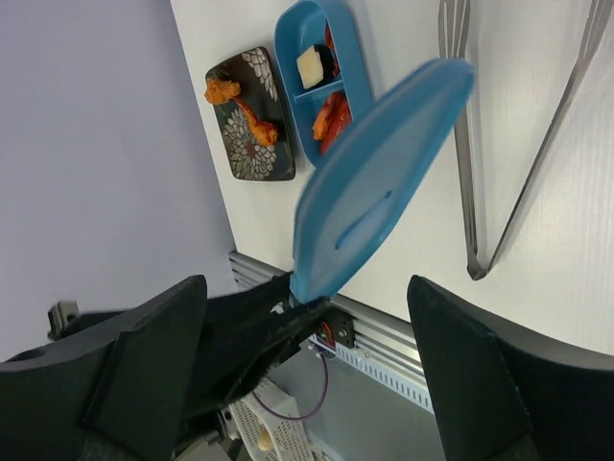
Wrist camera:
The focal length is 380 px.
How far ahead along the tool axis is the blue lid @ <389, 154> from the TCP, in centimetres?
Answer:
3.8 centimetres
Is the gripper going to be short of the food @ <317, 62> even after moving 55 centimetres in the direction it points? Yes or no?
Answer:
no
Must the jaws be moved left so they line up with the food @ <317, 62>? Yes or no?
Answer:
no
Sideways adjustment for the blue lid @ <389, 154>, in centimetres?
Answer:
right: 3.3 centimetres
